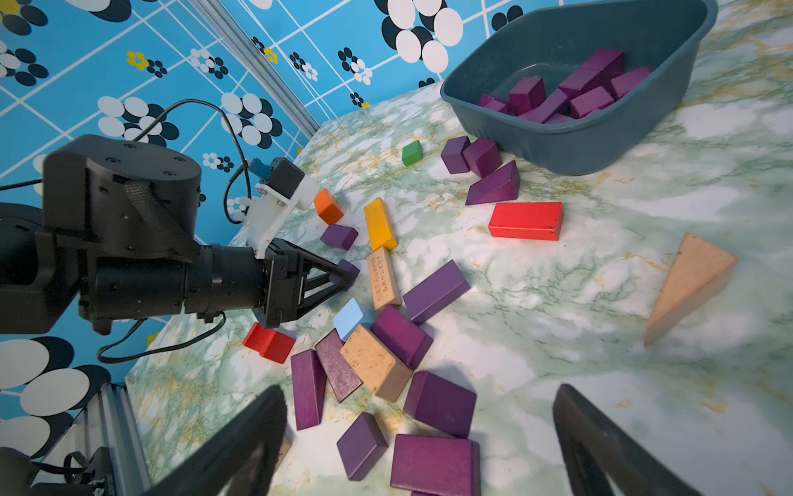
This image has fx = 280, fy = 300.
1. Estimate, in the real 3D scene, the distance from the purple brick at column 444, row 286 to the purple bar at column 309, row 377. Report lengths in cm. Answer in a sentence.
The distance of the purple brick at column 444, row 286 from the purple bar at column 309, row 377 is about 15.2 cm.
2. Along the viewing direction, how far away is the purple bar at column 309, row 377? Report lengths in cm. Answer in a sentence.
Measured from the camera, the purple bar at column 309, row 377 is 26.2 cm away.
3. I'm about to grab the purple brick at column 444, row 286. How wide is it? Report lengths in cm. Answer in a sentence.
To grasp the purple brick at column 444, row 286, the gripper must open about 3.0 cm.
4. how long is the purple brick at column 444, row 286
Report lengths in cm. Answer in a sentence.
At its longest, the purple brick at column 444, row 286 measures roughly 5.9 cm.
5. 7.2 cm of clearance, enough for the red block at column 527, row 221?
Yes.
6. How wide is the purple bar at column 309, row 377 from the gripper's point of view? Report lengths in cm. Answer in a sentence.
In reality, the purple bar at column 309, row 377 is 3.1 cm wide.
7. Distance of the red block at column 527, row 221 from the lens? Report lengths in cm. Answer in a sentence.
The camera sees the red block at column 527, row 221 at a depth of 24.5 cm.
